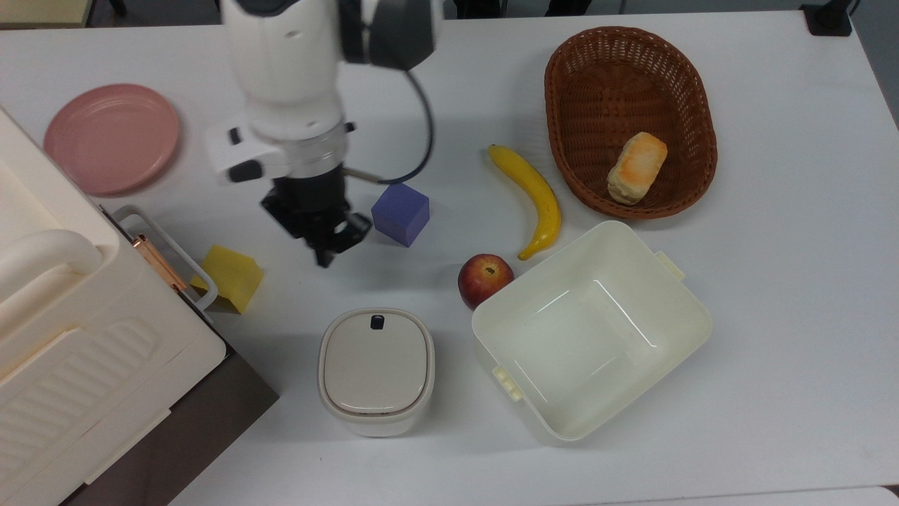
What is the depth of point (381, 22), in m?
0.540
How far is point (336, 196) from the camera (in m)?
0.632
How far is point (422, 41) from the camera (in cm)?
55.9
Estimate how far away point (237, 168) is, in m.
0.553
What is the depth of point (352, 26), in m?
0.545
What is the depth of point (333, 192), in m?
0.622
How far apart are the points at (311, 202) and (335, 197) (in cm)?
2.6
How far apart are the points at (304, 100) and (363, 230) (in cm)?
18.7
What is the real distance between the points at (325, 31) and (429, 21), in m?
0.103
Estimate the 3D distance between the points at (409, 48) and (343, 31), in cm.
5.9
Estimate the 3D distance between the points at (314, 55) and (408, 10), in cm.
9.8
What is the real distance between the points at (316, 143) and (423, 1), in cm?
15.4
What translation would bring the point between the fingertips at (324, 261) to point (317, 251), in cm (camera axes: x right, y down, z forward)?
-0.1, -1.1, -3.4
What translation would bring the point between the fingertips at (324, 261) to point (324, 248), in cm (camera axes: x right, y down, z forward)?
1.0, -1.5, -4.7
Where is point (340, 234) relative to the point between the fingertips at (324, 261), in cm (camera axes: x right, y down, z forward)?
2.8, -3.1, -4.5
